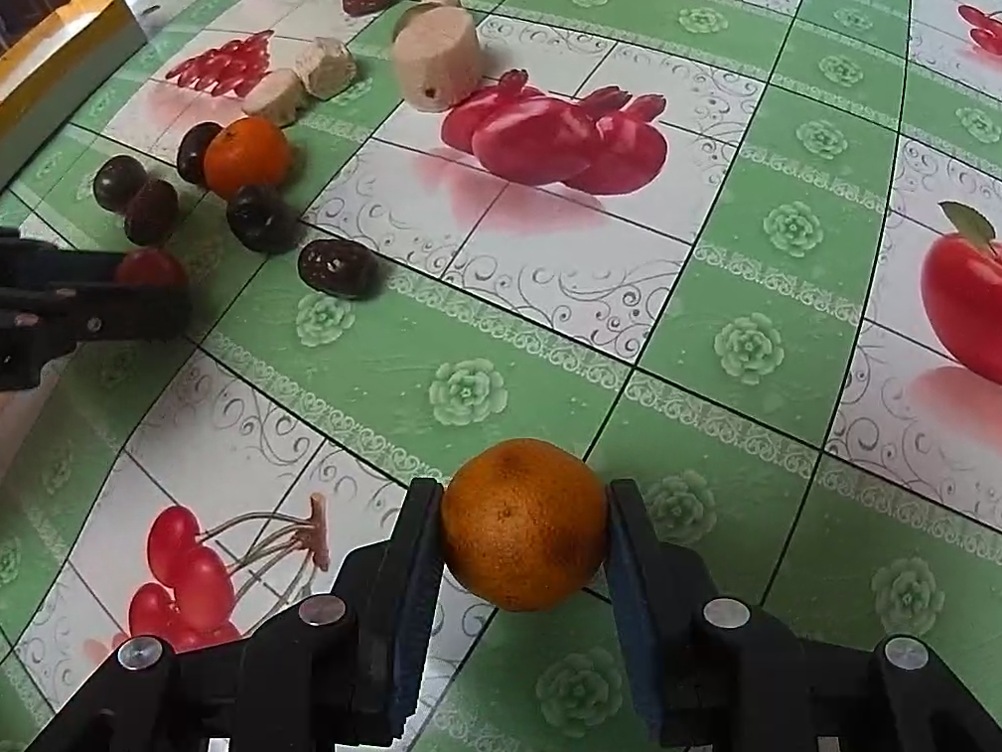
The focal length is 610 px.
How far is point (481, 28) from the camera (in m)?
0.258
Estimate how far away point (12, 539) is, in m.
0.165
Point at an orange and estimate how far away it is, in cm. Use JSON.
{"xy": [522, 507], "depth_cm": 9.8}
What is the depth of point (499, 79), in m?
0.236
